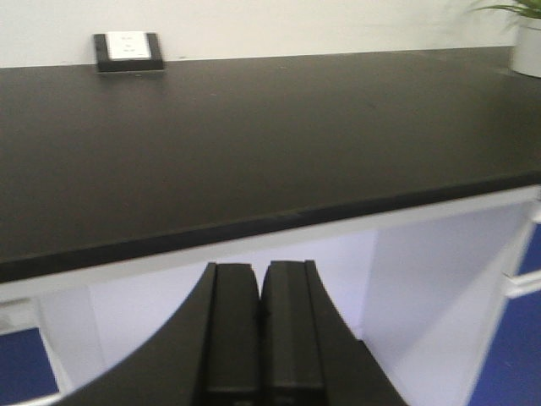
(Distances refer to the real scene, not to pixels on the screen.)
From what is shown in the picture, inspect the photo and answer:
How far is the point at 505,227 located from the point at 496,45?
995 mm

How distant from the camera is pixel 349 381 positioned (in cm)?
7.4

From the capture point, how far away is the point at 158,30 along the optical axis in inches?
39.88

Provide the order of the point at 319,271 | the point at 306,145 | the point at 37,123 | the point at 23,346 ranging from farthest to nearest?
the point at 319,271 → the point at 37,123 → the point at 306,145 → the point at 23,346

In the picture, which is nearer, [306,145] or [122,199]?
[122,199]

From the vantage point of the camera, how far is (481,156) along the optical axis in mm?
598

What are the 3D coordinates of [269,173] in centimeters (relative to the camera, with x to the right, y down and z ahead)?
(1.0, -1.4, 52.2)

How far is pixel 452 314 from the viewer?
826 mm

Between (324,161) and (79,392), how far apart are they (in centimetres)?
51.0

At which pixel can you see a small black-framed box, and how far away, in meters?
[129,50], 0.948 meters

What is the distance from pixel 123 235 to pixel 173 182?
0.359 feet

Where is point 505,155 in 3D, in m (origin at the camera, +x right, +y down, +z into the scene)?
(0.352, -0.043, 0.606)

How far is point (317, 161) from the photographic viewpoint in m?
0.56

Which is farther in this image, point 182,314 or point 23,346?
point 23,346

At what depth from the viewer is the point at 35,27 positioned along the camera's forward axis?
0.92 m

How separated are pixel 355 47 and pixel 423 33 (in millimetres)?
236

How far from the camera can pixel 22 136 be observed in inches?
23.59

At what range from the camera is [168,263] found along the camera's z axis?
1.385ft
